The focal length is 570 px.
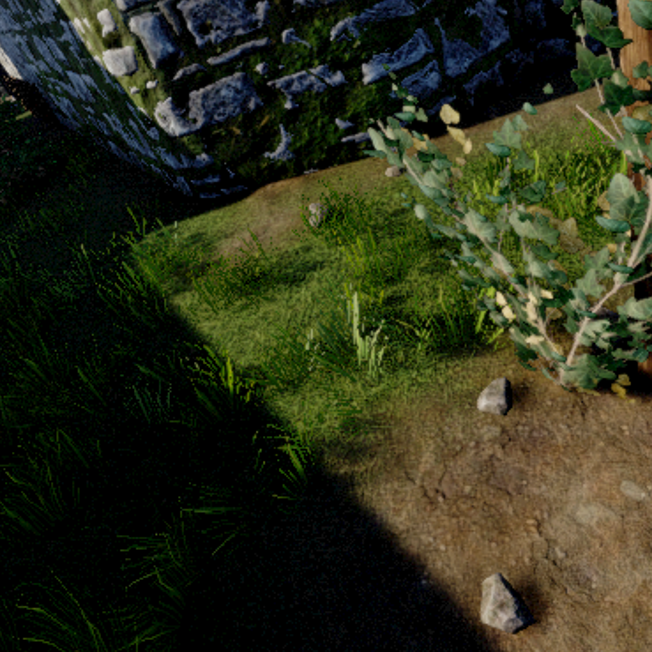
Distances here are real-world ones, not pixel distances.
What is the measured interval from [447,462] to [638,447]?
94 cm

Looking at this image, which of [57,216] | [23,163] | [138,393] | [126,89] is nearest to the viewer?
[138,393]

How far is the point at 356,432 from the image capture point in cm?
358

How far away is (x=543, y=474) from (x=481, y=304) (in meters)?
0.94

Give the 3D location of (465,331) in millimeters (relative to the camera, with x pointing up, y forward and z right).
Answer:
(-20, 3855, 936)

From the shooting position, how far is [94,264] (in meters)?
6.46

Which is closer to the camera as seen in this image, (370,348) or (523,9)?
(370,348)

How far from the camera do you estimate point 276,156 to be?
21.0ft

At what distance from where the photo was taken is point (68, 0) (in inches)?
234

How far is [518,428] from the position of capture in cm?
320

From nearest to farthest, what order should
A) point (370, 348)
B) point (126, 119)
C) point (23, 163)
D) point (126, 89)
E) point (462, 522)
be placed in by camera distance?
point (462, 522), point (370, 348), point (126, 89), point (126, 119), point (23, 163)

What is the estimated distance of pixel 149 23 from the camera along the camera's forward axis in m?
5.52

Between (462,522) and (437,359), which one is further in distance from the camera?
(437,359)

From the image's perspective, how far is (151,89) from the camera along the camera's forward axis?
6.07 meters

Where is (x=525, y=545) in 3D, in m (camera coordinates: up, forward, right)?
(-1.00, 2.76, 0.92)

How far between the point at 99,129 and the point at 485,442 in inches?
356

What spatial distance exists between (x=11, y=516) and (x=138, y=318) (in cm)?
192

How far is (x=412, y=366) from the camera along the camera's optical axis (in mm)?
3795

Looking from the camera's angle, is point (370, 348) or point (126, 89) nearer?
point (370, 348)

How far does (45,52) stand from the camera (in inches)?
362

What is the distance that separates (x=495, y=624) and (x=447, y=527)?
507mm

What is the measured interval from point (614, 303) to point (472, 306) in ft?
2.88

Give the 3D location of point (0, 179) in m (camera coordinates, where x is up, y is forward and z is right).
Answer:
(2.56, 9.47, -5.64)
